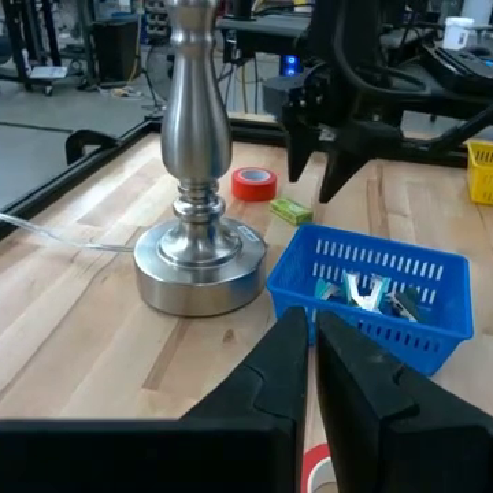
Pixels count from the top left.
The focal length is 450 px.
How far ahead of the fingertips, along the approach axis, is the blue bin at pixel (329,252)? I'd say 0.306 m.
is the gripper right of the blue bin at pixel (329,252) no
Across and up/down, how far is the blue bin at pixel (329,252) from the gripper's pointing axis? Move 0.045 m right and 0.093 m down.
